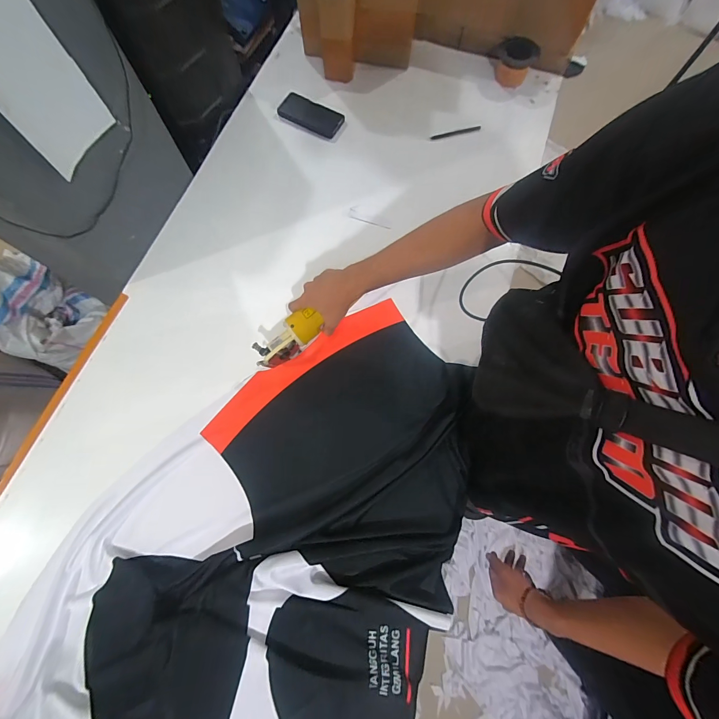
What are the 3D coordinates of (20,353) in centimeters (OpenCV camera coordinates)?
(-122.0, -2.1, 117.1)

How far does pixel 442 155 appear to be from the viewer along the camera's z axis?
2.787 ft

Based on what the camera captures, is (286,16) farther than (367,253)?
Yes

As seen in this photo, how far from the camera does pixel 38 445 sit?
0.606 metres

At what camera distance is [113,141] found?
0.583 m

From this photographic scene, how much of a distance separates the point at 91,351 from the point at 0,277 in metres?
0.845

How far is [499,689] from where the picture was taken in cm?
115.7

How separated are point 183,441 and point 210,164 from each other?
0.737 metres

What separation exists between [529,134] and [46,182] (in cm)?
104.9

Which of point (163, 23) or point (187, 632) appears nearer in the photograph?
point (187, 632)

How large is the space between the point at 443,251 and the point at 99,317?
4.671ft

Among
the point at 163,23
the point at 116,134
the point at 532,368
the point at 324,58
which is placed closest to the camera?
the point at 532,368

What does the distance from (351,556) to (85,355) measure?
65.6 centimetres

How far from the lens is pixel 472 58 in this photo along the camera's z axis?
2.929 feet

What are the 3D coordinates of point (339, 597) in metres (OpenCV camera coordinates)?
(-0.033, 0.389, 0.531)

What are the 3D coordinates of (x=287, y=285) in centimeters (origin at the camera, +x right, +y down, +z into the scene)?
(-15.9, -16.4, 72.3)

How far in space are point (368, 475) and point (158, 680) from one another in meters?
0.431

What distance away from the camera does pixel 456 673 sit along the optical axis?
1.177 metres

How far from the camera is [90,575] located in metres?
0.539

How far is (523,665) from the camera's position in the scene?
3.886 ft

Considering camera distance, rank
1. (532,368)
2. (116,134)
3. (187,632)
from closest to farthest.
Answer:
(532,368) → (187,632) → (116,134)

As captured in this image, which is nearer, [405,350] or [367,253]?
[405,350]

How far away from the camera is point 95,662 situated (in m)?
0.498
